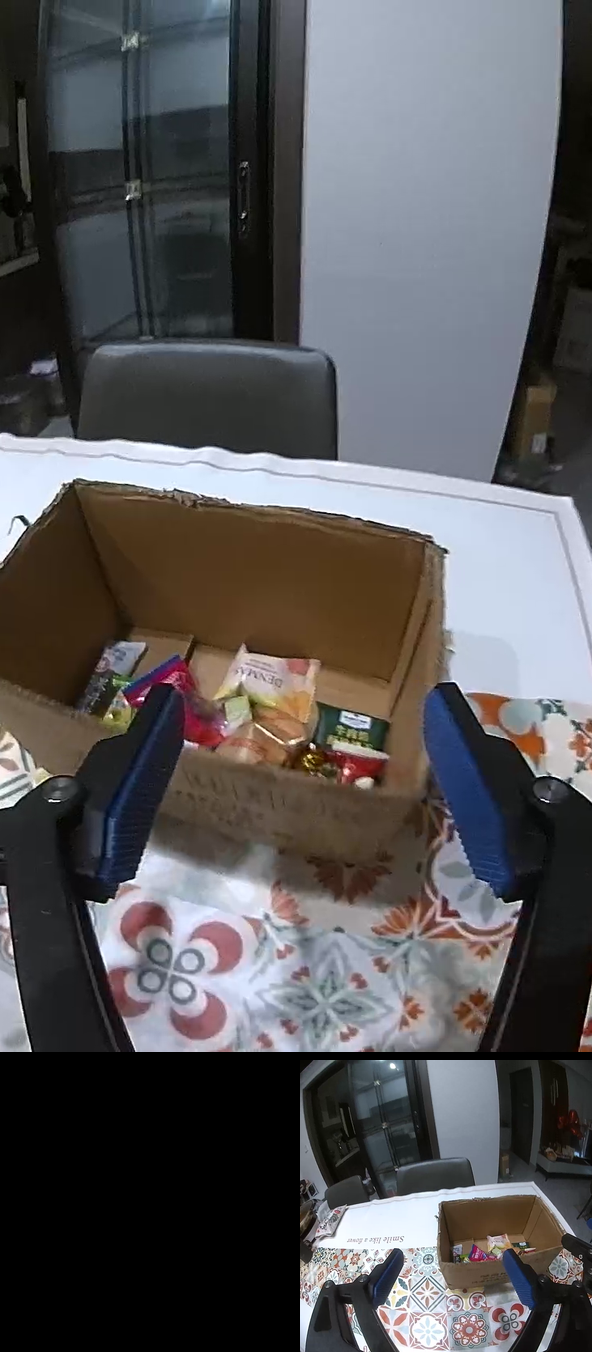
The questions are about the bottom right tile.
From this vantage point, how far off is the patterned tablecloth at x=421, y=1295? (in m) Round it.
0.28 meters or so.
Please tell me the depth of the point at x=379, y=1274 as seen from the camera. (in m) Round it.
Looks like 0.08 meters.
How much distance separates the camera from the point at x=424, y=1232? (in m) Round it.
It's roughly 0.44 meters from the lens.
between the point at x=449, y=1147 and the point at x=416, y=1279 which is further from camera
It would be the point at x=449, y=1147.
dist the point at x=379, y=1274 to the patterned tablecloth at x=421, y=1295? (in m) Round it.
Close to 0.26 meters.
